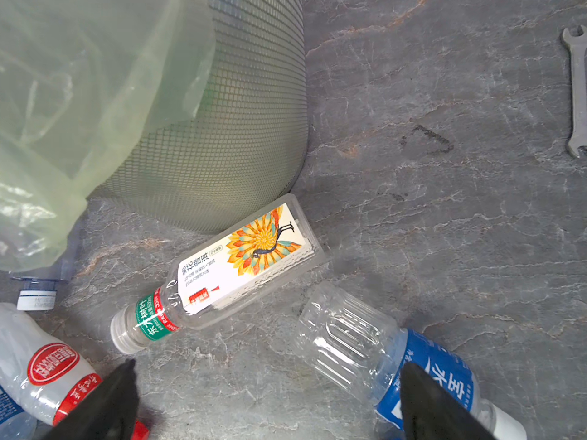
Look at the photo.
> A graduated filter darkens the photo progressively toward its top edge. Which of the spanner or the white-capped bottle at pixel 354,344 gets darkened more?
the spanner
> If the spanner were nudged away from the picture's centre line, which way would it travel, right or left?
right
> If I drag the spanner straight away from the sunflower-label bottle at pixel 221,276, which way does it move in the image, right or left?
right
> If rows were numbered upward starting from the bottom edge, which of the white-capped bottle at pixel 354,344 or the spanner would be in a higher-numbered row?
the spanner
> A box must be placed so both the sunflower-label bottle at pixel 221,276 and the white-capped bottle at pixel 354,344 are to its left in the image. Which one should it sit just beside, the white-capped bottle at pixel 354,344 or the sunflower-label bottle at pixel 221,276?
the white-capped bottle
